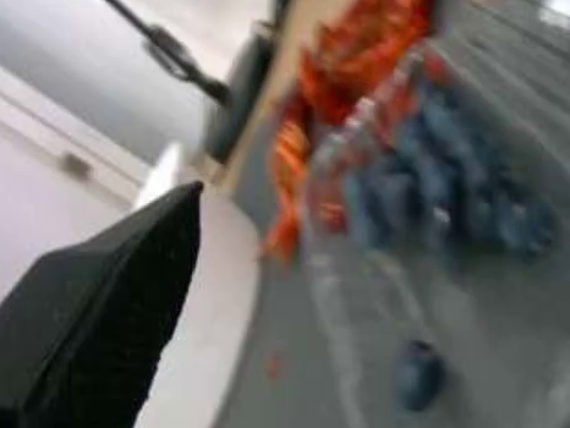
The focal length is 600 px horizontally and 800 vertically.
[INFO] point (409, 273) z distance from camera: 30 cm
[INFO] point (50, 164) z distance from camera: 106 cm
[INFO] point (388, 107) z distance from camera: 35 cm
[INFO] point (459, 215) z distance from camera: 24 cm
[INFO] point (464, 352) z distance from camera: 24 cm
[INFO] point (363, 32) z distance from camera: 42 cm
